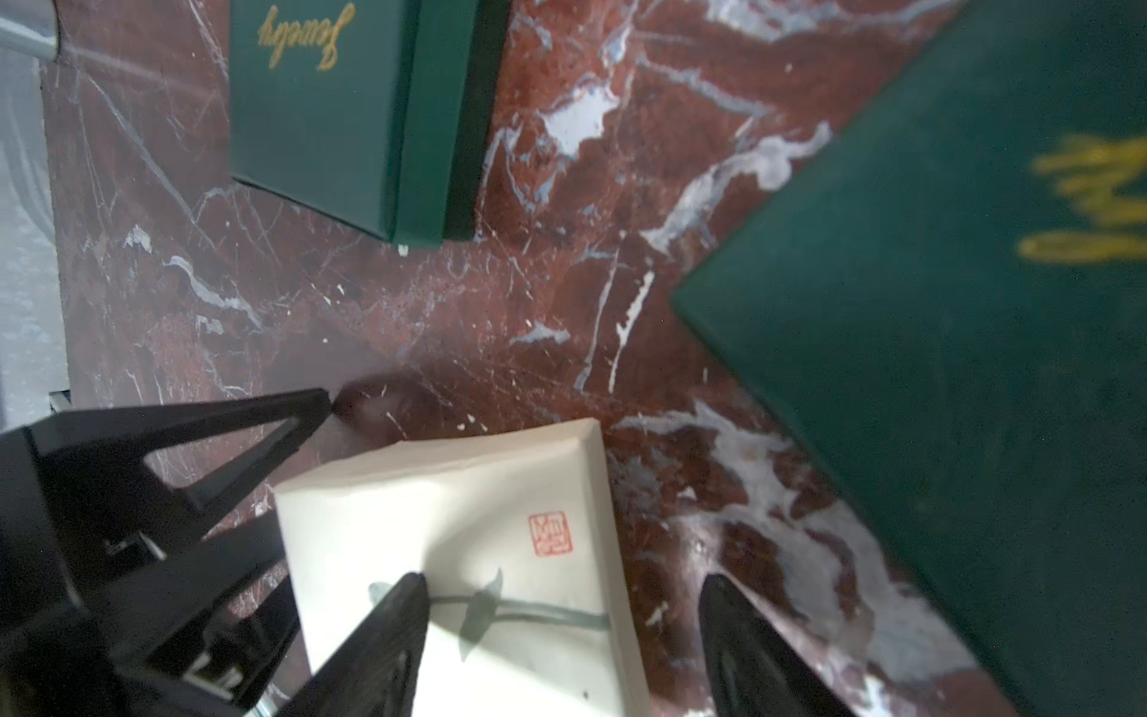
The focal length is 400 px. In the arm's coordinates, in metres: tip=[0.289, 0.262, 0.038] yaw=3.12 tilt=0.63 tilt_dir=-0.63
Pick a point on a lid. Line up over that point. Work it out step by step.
Lid: pixel (472, 515)
Where the gripper would land: (562, 590)
Gap right in the picture ≈ -0.017 m
Gap up in the picture ≈ 0.018 m
Picture right, in the arm's axes = (cos(yaw), sin(yaw)) = (cos(3.12), sin(3.12)) = (-1.000, 0.022)
Picture up, in the arm's axes = (-sin(yaw), cos(yaw)) = (-0.022, -1.000)
Move = gap right * picture right + gap up * picture up = -0.017 * (-1.000, 0.022) + 0.018 * (-0.022, -1.000) = (0.017, -0.018) m
Goal = tip + move = (0.289, 0.262) + (0.017, -0.018) = (0.306, 0.244) m
Length of the move = sqrt(0.017^2 + (-0.018)^2) = 0.025 m
Lined up before moving (within 0.02 m)? 0.025 >= 0.02, so no
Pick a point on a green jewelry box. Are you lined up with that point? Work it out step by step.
Green jewelry box: pixel (323, 118)
Where the gripper would land: (562, 590)
Gap right in the picture ≈ -0.071 m
Gap up in the picture ≈ 0.108 m
Picture right, in the arm's axes = (cos(yaw), sin(yaw)) = (cos(3.12), sin(3.12)) = (-1.000, 0.022)
Picture up, in the arm's axes = (-sin(yaw), cos(yaw)) = (-0.022, -1.000)
Move = gap right * picture right + gap up * picture up = -0.071 * (-1.000, 0.022) + 0.108 * (-0.022, -1.000) = (0.069, -0.110) m
Goal = tip + move = (0.289, 0.262) + (0.069, -0.110) = (0.358, 0.152) m
Length of the move = sqrt(0.069^2 + (-0.110)^2) = 0.130 m
Lined up (within 0.02 m)? 0.130 >= 0.02, so no
